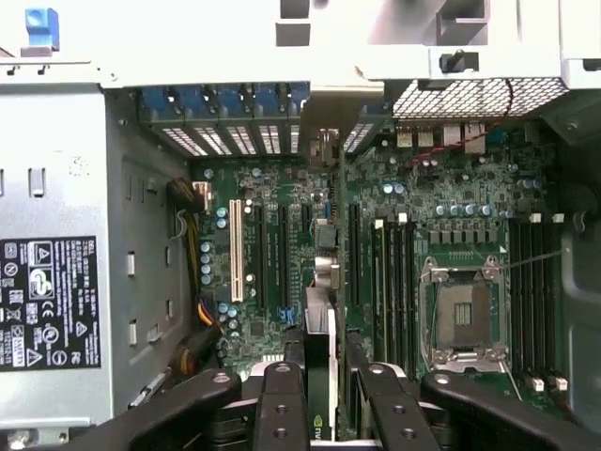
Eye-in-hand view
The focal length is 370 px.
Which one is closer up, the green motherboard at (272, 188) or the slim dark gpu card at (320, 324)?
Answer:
the slim dark gpu card
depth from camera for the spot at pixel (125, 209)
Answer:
about 20.0 centimetres
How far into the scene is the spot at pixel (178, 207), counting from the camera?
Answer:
about 27.7 centimetres
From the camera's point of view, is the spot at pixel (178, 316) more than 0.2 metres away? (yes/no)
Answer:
yes
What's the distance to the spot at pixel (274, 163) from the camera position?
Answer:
about 32.4 centimetres
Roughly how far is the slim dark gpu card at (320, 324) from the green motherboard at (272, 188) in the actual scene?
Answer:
about 20.3 centimetres
